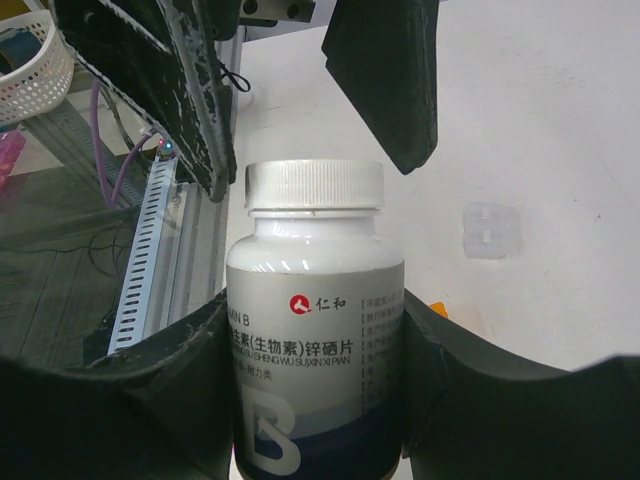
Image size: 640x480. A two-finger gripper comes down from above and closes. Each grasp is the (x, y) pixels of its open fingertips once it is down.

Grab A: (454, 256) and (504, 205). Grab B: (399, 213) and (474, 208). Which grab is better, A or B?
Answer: A

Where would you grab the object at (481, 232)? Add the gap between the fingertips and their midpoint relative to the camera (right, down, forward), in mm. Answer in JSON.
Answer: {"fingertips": [[452, 234], [513, 233]], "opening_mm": 62, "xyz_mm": [170, -9, 410]}

